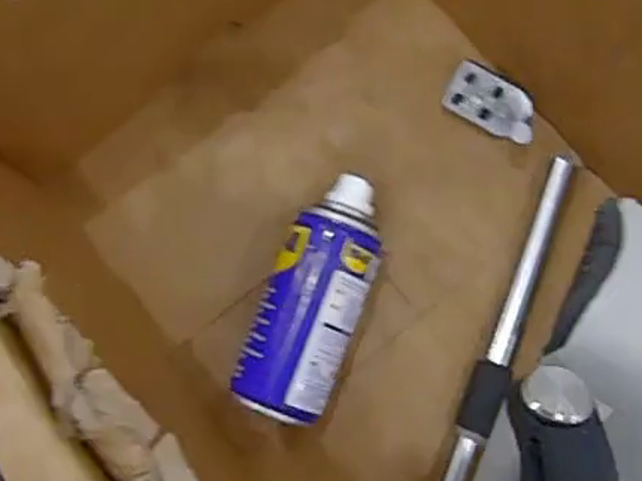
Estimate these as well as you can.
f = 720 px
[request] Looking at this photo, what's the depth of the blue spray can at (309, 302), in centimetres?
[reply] 31.6
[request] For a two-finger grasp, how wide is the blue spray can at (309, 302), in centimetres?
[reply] 4.3
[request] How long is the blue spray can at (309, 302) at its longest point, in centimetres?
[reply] 11.5
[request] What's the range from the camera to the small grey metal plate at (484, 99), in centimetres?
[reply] 34.9
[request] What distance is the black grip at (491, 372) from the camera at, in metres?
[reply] 0.328
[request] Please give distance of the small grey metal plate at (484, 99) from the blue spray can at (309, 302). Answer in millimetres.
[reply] 132
